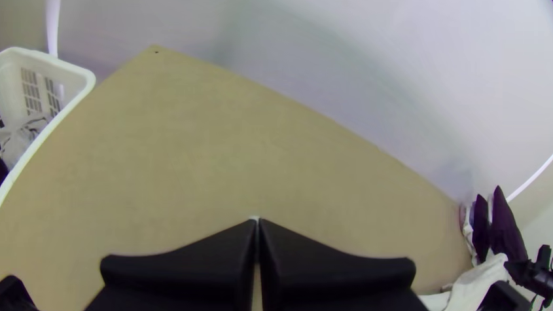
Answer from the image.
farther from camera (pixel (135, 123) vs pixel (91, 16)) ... Pixel (91, 16).
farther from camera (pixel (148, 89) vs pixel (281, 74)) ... Pixel (281, 74).
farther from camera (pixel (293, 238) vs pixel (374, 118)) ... Pixel (374, 118).
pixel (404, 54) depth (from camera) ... 16 in.
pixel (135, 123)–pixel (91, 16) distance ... 17 in.
